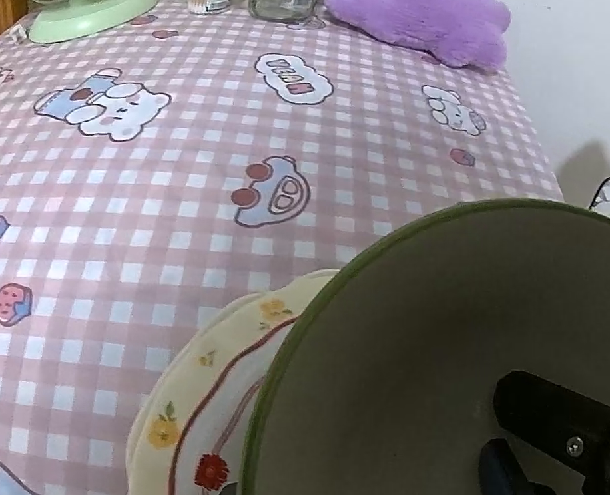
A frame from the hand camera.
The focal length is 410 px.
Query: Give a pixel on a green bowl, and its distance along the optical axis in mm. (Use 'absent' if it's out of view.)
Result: (415,472), 91 millimetres
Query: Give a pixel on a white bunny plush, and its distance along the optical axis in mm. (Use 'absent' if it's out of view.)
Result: absent
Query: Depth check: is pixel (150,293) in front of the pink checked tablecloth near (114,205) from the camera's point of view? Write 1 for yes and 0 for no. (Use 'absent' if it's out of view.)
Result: 1
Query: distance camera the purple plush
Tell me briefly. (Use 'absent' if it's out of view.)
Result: 408 millimetres.
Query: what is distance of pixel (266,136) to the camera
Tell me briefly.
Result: Around 297 millimetres.
